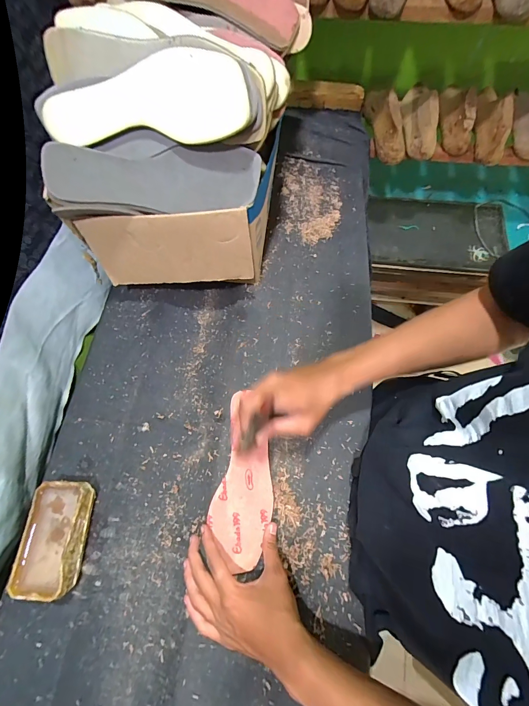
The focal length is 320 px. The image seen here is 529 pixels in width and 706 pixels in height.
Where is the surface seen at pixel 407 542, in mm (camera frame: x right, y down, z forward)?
(126, 166, 281)

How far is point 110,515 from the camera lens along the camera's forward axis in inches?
17.45

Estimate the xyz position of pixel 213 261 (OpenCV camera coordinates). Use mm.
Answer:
(-77, -136, 480)

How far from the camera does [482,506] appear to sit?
8.01 inches

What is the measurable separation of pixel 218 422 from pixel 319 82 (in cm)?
80.1

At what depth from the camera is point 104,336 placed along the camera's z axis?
0.537 m

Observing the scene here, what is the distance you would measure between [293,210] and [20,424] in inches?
26.31

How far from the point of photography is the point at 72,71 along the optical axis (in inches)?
14.29

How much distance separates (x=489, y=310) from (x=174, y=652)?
21.80 inches

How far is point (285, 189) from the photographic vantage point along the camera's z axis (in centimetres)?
65.5

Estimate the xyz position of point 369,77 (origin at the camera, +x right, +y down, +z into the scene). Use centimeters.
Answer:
(30.2, -79.0, 91.7)

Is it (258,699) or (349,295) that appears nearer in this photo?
(258,699)

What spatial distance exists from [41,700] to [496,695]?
1.573 ft

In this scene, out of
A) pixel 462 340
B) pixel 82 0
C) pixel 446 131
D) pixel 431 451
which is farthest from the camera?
pixel 446 131

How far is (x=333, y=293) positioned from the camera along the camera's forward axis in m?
0.567

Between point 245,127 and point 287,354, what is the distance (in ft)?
1.021

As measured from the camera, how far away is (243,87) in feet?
1.107

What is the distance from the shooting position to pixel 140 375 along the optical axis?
516mm

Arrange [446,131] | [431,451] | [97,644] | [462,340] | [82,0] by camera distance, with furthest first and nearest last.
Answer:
[446,131], [82,0], [97,644], [462,340], [431,451]

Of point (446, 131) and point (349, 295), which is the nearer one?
point (349, 295)

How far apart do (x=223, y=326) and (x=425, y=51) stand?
88.8cm

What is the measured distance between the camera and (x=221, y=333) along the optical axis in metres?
0.560

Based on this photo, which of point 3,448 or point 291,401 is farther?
point 3,448
